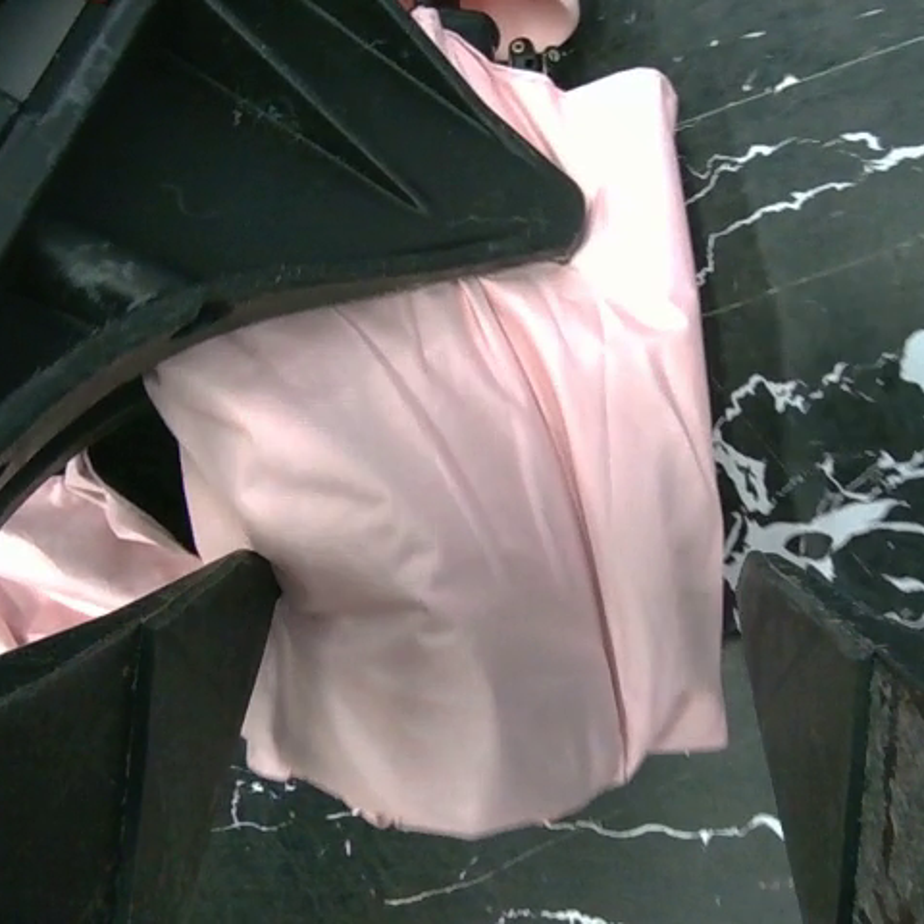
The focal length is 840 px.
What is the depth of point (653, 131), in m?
0.162
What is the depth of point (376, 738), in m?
0.141
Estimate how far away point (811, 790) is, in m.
0.110
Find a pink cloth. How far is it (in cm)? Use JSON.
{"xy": [443, 437], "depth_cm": 13.6}
